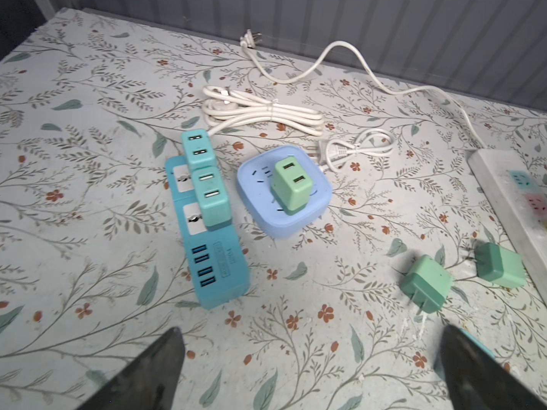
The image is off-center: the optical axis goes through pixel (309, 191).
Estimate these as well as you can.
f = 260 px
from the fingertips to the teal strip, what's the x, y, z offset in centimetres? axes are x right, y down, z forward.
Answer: (-8.7, 1.6, 14.6)
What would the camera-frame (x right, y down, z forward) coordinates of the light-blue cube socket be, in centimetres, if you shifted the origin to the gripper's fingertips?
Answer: (-5.4, -2.5, 19.0)
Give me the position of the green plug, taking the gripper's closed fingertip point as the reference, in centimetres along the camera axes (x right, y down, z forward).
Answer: (-1.9, -5.7, 15.8)
